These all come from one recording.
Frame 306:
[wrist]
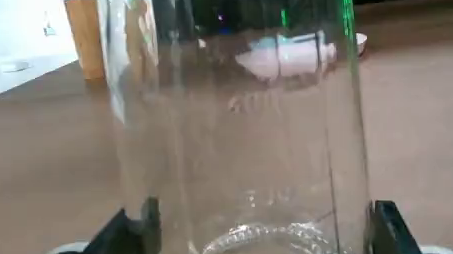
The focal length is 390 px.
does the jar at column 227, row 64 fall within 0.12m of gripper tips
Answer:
Yes.
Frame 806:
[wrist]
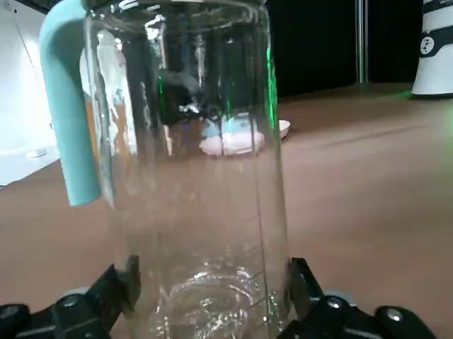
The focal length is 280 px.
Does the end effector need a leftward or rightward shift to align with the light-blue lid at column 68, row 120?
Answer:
Left.
